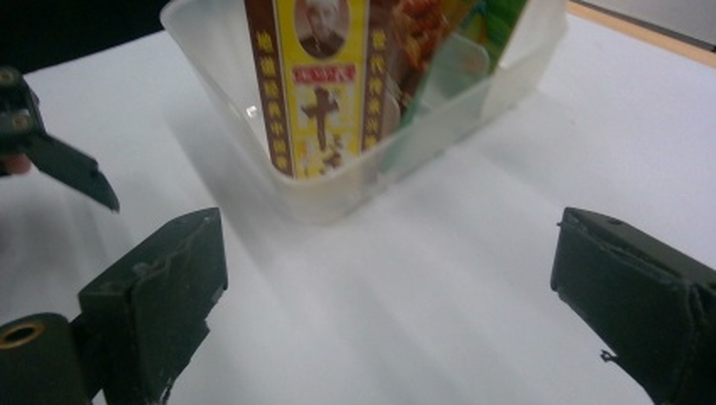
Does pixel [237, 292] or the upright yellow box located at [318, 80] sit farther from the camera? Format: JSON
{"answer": "pixel [237, 292]"}
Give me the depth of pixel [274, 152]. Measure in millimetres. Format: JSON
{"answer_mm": 191}
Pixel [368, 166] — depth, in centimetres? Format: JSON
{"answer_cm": 19.6}
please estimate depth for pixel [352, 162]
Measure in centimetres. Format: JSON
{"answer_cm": 18.3}
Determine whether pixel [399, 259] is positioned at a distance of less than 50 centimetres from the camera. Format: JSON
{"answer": true}
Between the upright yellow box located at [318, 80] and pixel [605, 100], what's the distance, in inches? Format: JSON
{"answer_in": 9.0}
